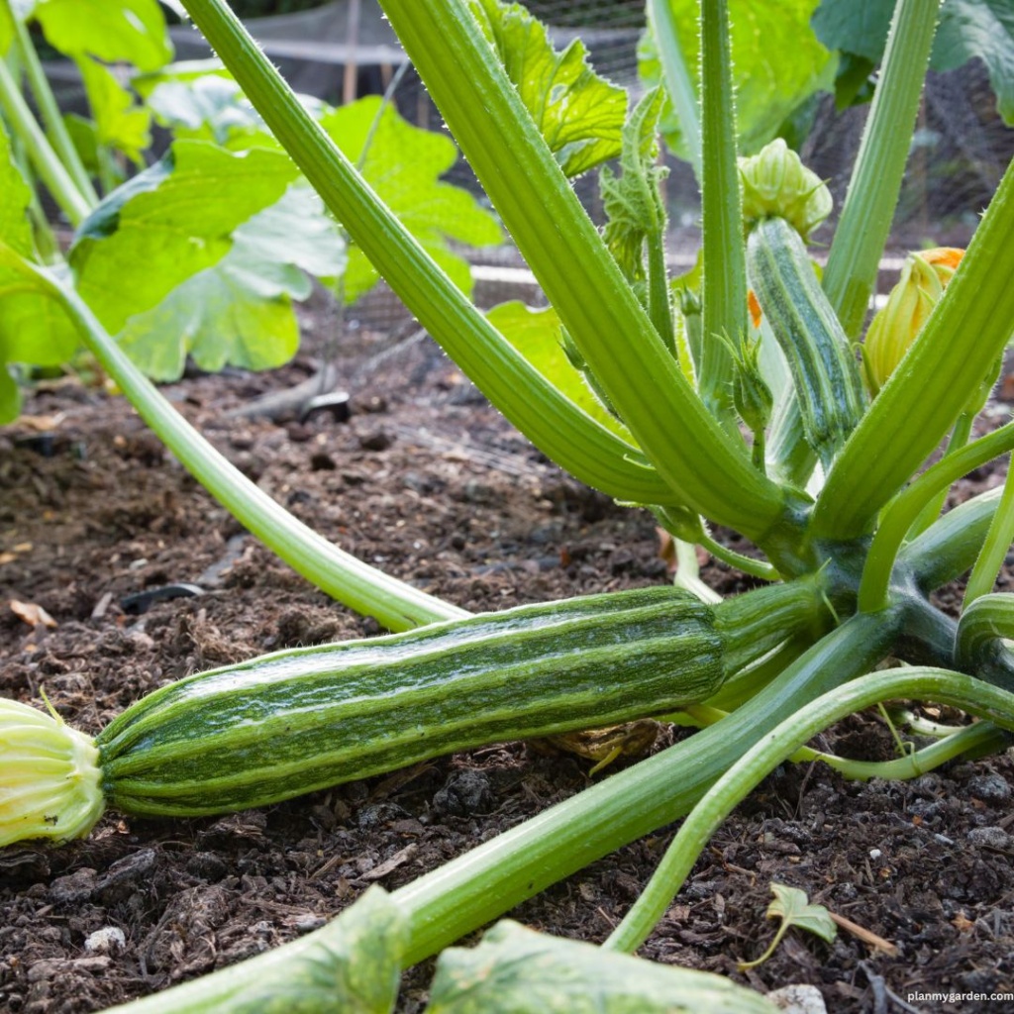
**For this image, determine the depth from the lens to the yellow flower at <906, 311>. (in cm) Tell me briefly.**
The yellow flower at <906, 311> sits 65.3 cm from the camera.

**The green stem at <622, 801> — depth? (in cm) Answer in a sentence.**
The scene depth at the green stem at <622, 801> is 54.5 cm.

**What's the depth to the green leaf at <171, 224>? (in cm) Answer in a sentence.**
The distance from the camera to the green leaf at <171, 224> is 89.9 cm.

